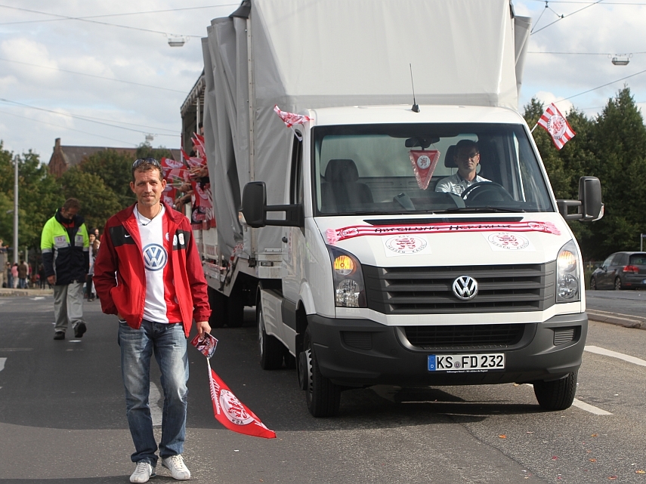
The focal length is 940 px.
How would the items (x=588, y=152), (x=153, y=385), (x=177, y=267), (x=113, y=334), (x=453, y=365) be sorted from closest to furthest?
(x=177, y=267)
(x=453, y=365)
(x=153, y=385)
(x=113, y=334)
(x=588, y=152)

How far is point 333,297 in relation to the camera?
6.53 meters

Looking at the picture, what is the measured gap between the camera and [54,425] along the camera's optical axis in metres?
6.88

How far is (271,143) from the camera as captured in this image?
8851 mm

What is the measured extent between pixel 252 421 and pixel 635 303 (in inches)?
660

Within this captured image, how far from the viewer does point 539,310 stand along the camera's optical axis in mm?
6460

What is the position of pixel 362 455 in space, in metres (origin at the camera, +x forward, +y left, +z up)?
(5.80, -0.24, -1.31)

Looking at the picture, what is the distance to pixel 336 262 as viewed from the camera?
655 centimetres

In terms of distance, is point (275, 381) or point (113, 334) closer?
point (275, 381)

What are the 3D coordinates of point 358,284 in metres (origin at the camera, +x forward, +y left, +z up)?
(6.47, -0.24, -0.29)

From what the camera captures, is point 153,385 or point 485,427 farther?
point 153,385

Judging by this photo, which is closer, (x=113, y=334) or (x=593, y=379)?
(x=593, y=379)

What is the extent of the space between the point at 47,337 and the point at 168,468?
8506 mm

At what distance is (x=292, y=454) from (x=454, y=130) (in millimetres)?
3142

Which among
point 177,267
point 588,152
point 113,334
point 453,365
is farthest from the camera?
point 588,152

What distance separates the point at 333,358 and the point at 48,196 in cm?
6565

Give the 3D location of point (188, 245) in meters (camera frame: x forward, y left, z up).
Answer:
(5.23, 0.75, -0.02)

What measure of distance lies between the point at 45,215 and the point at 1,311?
169 feet

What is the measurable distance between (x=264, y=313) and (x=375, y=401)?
6.74ft

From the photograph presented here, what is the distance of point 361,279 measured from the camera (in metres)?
6.46

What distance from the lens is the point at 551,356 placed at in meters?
6.50

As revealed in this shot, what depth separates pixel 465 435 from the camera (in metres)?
6.31

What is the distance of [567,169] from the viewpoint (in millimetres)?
61804
